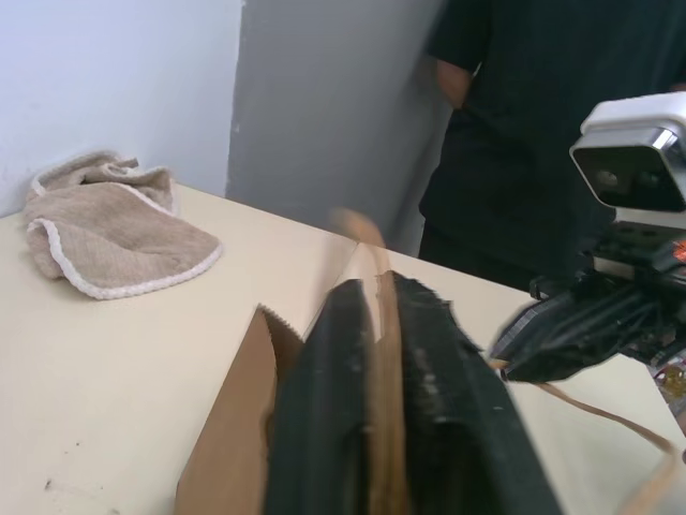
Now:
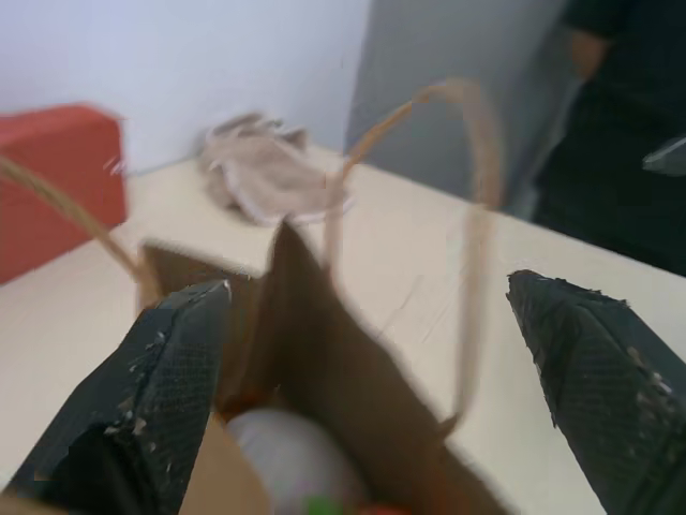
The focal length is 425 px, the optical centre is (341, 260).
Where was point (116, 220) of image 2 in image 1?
out of view
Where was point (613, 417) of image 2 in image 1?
on the gripper
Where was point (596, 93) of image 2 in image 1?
[467, 121]
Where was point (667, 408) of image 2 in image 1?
on the gripper
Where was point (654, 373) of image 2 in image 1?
on the gripper
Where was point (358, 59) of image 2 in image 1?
[228, 87]
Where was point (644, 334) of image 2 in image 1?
on the gripper
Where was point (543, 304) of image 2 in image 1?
on the gripper
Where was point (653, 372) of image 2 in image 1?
on the gripper
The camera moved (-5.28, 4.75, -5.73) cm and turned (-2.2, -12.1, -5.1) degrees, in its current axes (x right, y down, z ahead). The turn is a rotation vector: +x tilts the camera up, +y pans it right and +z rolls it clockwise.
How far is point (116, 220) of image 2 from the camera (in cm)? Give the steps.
In image 1: out of view, so can't triangulate
Depth by eye ≈ 47.8 cm
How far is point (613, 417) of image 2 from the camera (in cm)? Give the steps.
In image 1: it moves with the camera, so can't triangulate
Depth by eye ≈ 6.7 cm
